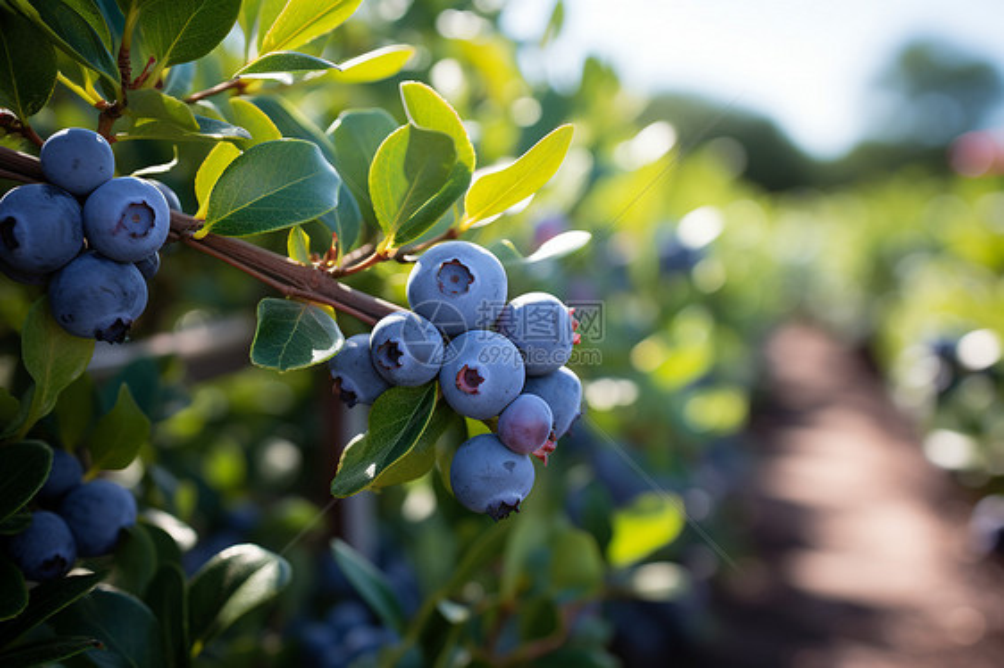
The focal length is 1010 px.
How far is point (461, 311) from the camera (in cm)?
16.0
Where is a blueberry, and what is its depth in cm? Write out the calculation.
Pixel: (458, 286)
Opposite edges: (408, 281), (506, 292)
Apparent span = √((506 − 408)² + (292 − 281)²) = 99 px
Actual span ≈ 1.6 cm
Distance = focal length × actual span / apparent span = 1010 × 1.6 / 99 = 16.3 cm
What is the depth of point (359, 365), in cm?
16.4
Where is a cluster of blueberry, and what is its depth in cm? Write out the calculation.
Pixel: (476, 367)
Opposite edges: (415, 267), (533, 481)
Apparent span = √((533 − 415)² + (481 − 267)²) = 244 px
Actual span ≈ 3.9 cm
Distance = focal length × actual span / apparent span = 1010 × 3.9 / 244 = 16.1 cm
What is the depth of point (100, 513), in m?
0.191
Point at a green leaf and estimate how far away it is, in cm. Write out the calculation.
Pixel: (272, 190)
Opposite edges: (206, 217), (333, 168)
Apparent span = √((333 − 206)² + (217 − 168)²) = 136 px
Actual span ≈ 2.2 cm
Distance = focal length × actual span / apparent span = 1010 × 2.2 / 136 = 16.3 cm
